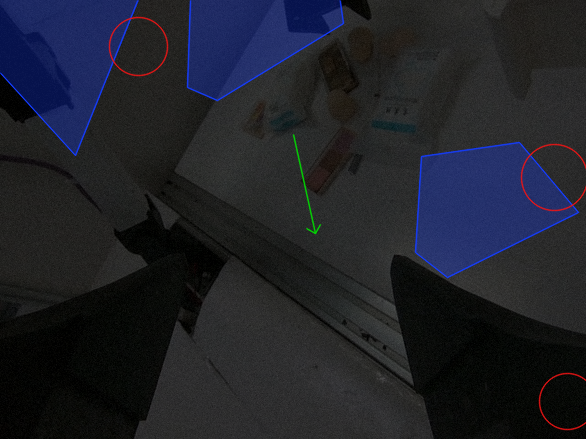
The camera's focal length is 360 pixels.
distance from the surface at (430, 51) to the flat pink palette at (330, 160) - 19 cm
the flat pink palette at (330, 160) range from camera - 53 cm
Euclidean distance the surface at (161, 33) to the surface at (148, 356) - 83 cm
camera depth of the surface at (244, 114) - 74 cm
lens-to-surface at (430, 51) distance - 45 cm
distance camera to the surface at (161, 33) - 77 cm
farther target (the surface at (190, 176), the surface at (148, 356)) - the surface at (190, 176)
